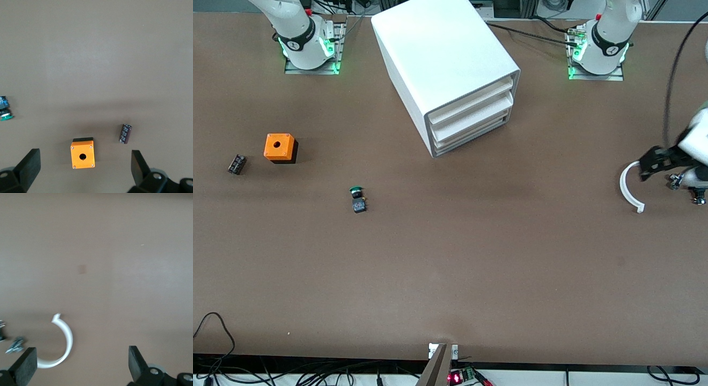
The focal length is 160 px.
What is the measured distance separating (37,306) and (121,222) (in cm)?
39.1

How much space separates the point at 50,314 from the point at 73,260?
0.650 ft

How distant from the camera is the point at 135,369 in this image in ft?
0.410

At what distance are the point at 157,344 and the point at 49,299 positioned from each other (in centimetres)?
38.9

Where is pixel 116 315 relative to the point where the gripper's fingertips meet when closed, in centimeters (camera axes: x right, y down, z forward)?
(8.0, 2.3, 35.3)

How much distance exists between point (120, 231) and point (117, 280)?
160 millimetres

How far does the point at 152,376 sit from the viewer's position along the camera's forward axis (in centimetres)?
9.9

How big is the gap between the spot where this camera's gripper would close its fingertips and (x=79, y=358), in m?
0.391

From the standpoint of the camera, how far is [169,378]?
0.345 ft

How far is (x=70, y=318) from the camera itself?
51.3 cm

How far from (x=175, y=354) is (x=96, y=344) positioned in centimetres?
26.7

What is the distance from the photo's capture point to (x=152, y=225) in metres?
0.517

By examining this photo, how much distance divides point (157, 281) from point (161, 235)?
155 millimetres

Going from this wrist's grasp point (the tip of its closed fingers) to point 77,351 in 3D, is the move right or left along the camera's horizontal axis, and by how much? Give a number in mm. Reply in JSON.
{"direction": "left", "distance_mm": 49}

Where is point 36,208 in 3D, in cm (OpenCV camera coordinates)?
(-19.7, -26.8, 50.8)

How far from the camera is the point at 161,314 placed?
1.704 ft

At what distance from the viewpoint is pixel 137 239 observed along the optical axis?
51.6 centimetres

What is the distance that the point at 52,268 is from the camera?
1.676 ft

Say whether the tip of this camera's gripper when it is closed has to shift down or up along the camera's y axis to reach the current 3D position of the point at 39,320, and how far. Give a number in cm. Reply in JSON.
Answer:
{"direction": "down", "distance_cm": 3.8}

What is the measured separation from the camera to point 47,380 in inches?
20.16

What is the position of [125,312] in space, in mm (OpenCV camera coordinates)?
(96, 77, 517)

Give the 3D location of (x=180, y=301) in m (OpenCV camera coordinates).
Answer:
(0.278, 0.041, 0.520)
